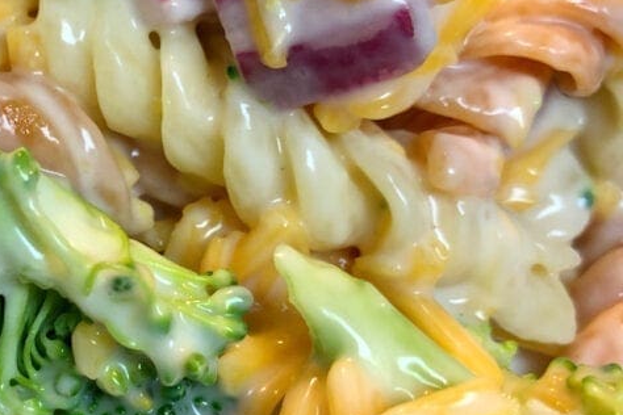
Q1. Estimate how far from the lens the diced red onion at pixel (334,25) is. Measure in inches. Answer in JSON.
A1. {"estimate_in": 5.8}

